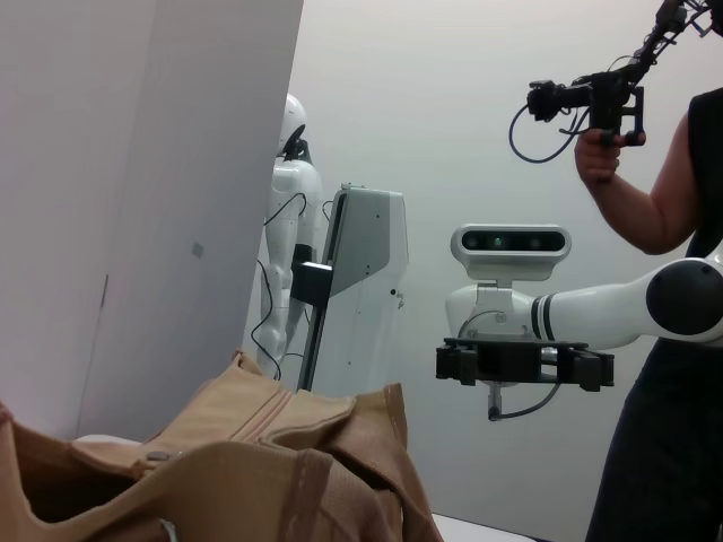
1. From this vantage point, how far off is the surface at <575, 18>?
258 centimetres.
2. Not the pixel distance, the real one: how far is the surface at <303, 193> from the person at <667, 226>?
117 centimetres.
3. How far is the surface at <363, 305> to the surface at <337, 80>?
104 centimetres.
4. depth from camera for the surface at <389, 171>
274 centimetres.
